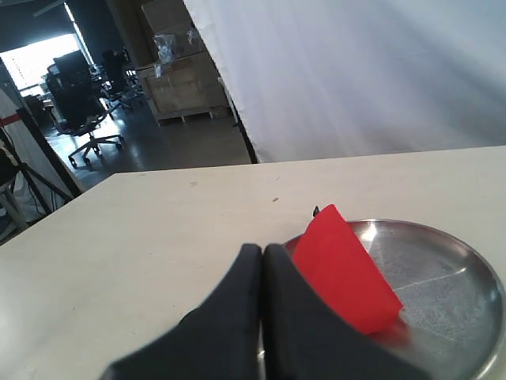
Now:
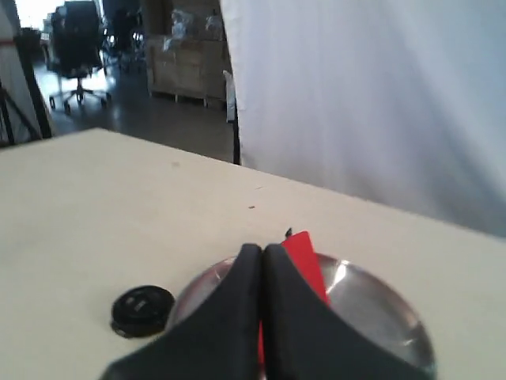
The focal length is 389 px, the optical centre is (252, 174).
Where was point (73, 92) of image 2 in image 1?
[88, 145]
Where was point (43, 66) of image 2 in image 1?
[54, 129]
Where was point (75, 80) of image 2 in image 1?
[86, 133]
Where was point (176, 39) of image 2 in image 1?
[165, 62]
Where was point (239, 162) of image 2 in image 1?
[256, 160]
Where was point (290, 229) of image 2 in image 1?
[317, 208]
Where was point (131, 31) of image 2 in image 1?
[123, 69]
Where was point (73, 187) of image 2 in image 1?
[106, 233]
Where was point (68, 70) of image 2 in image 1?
[76, 127]
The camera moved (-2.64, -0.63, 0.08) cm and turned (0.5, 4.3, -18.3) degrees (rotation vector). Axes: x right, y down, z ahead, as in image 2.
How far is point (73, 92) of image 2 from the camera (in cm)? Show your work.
In image 1: (88, 145)
Lens distortion: small
Without the rotation = (88, 145) rotated by (-0.5, -4.3, 18.3) degrees = (71, 91)
Disparity in x = 71 - 73 = -2 px, too small to triangulate
Depth by eye ≈ 415.4 cm
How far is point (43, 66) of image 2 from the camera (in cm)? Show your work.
In image 1: (54, 129)
Lens distortion: small
Without the rotation = (54, 129) rotated by (-0.5, -4.3, 18.3) degrees = (42, 64)
Disparity in y = 64 - 66 = -2 px, too small to triangulate
Depth by eye ≈ 427.8 cm
